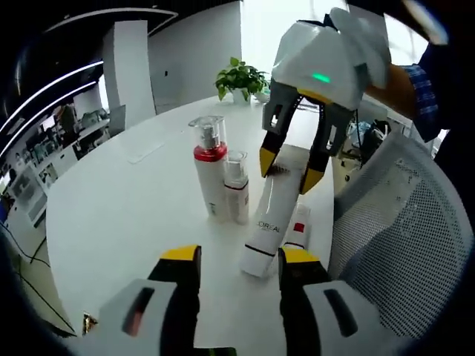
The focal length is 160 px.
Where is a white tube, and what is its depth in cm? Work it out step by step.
Pixel: (283, 181)
Opposite edges: (259, 205), (291, 216)
Size in the image = sqrt((291 - 259)**2 + (216 - 205)**2) = 34 px
Real size ~ 4.1 cm
Distance = focal length * real size / size in the image = 160 * 4.1 / 34 = 19.3 cm
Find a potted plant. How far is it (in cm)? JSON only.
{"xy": [241, 79], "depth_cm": 91.9}
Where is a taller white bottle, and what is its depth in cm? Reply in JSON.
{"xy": [210, 152], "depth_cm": 18.7}
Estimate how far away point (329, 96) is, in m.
0.073
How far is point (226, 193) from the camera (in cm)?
21.7
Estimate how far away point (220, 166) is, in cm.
19.5
